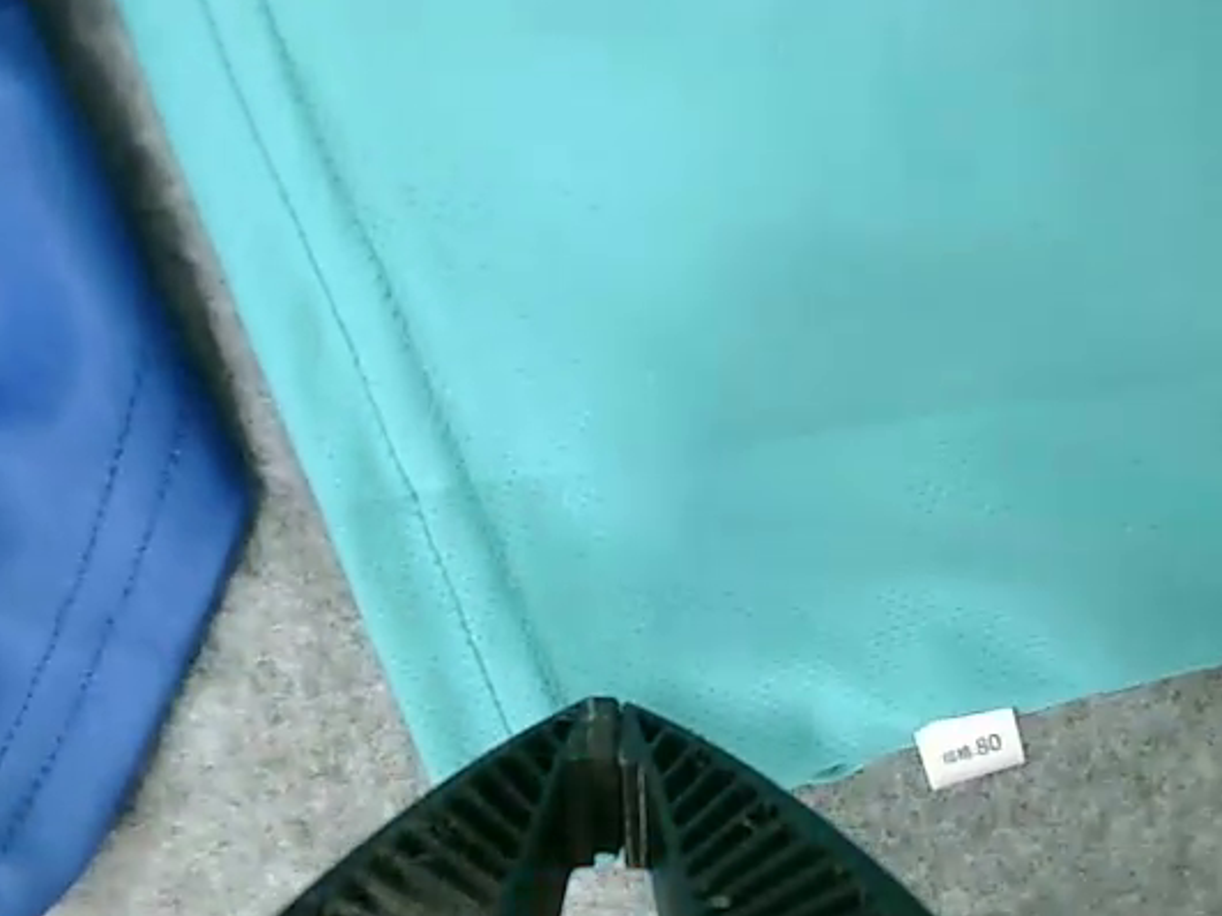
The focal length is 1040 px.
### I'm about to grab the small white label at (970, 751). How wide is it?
1.5 centimeters.

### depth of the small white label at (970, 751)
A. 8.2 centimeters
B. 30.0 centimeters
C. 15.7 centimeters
C

